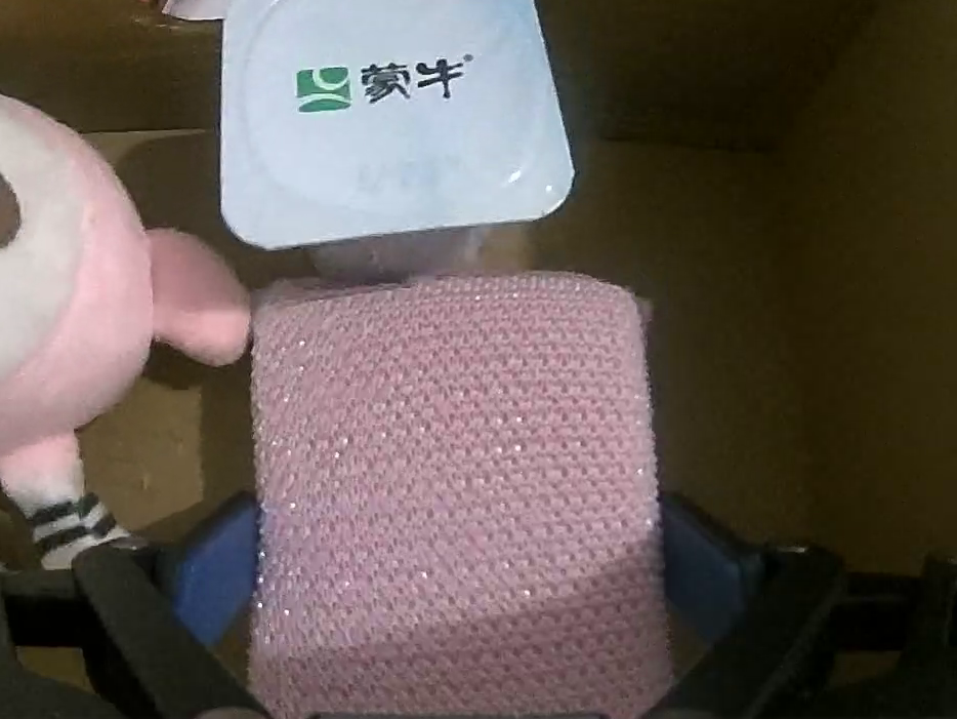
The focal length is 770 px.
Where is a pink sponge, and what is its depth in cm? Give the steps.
Location: (453, 448)
Edges: (260, 504), (658, 502)
Apparent size = √((658 − 260)² + (504 − 502)²) = 398 px
Physical size ≈ 7.0 cm
Depth = focal length × physical size ÷ apparent size = 770 × 7.0 ÷ 398 = 13.5 cm
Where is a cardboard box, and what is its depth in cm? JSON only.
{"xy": [910, 142], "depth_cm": 14.2}
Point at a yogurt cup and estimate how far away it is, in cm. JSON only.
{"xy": [396, 111], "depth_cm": 13.5}
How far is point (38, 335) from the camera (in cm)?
13.4
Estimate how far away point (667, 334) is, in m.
0.190
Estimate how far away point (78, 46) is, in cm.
16.5
